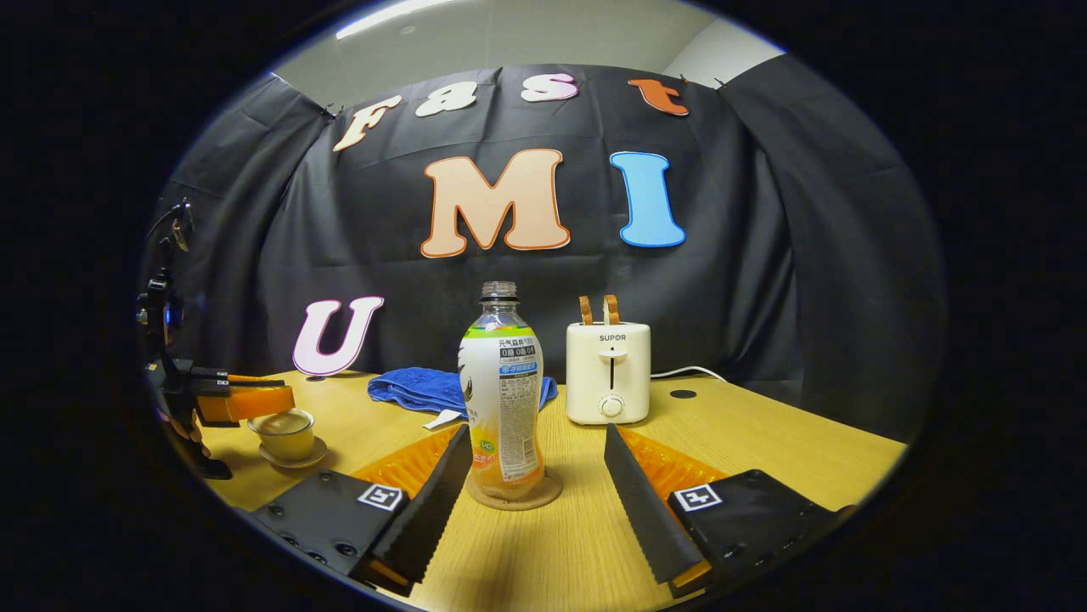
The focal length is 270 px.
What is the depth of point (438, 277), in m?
0.75
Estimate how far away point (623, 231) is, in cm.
68.4
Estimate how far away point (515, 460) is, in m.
0.18
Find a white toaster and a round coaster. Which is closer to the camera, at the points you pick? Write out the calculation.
White toaster: pixel (608, 372), depth ≈ 36.8 cm
Round coaster: pixel (515, 498), depth ≈ 19.3 cm
Comparison: 19.3 < 36.8
Answer: round coaster
